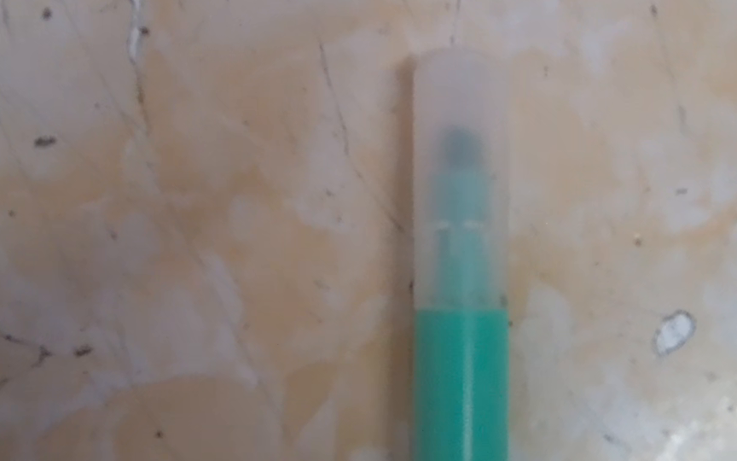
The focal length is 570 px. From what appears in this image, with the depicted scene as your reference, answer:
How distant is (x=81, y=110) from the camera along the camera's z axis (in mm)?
106

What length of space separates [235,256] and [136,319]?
0.061 feet

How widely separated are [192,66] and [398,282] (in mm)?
47

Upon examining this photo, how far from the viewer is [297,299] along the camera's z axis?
9.8 centimetres

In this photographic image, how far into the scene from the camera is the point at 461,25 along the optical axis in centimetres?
10.2

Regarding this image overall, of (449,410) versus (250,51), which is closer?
(449,410)

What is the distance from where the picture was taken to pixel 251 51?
105mm

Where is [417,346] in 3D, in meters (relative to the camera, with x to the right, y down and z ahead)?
(0.008, 0.017, 0.089)

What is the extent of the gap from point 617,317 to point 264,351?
6.0 cm

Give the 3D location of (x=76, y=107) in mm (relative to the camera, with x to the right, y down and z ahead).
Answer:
(-46, -17, 106)

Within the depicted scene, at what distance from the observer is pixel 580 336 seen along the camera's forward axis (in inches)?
3.63

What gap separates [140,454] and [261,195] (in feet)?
0.15

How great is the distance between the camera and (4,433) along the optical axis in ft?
0.33

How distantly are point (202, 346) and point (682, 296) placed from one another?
0.08m

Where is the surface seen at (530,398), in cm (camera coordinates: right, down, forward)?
(2.8, 2.7, 9.2)

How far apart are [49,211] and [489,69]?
0.08 m

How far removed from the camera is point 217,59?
105mm

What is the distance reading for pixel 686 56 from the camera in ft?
0.32

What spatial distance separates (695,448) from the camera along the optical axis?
8.7cm
